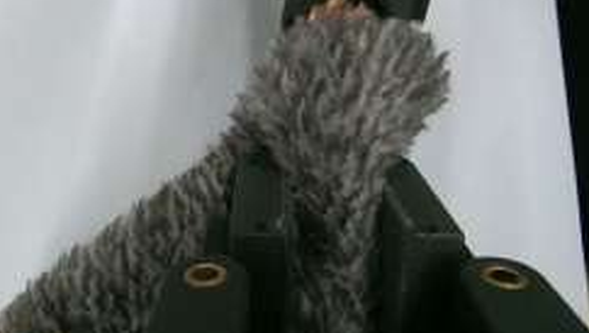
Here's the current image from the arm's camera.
Query: How far back from the lens is the shaggy grey cloth seen at (344, 96)? In centimeters, please. Tell me briefly.
Result: Maybe 9.2 centimeters.
Query: How far back from the lens is the spot at (81, 125)? In centimeters, please. Tell me briefly.
Result: Maybe 20.6 centimeters.
Query: How far back from the lens is the spot at (422, 78)? In centimeters, please. Tell me briefly.
Result: Maybe 9.7 centimeters.
